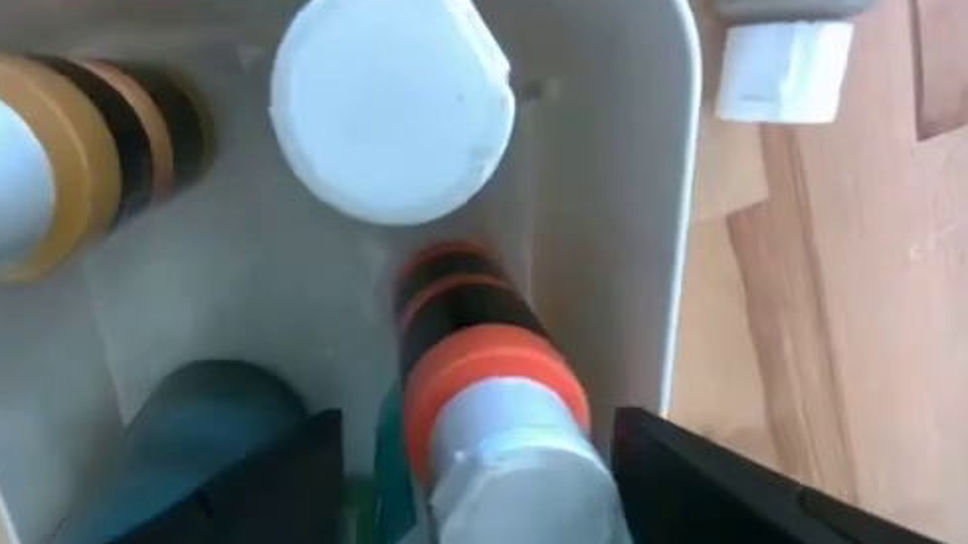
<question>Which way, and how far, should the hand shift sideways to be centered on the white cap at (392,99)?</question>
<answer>About 0.6 in to the left.</answer>
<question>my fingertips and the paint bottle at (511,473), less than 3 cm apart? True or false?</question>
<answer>True.</answer>
